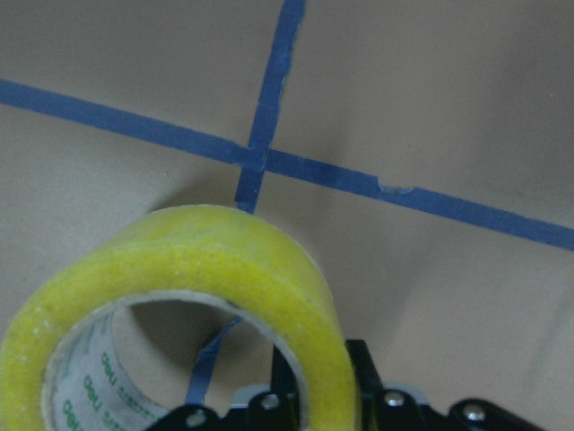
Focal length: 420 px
### Please report the up or down distance, in the wrist camera image, between the gripper's pointing line and the tape at (218, 256).
A) up by 49 millimeters B) down by 49 millimeters
A

### The tape at (218, 256) sits on which side of the fingers, left or right?
A) left B) right
A

### Please tell me the depth of the tape at (218, 256) as seen from the camera.
A) 216 millimeters B) 125 millimeters
B

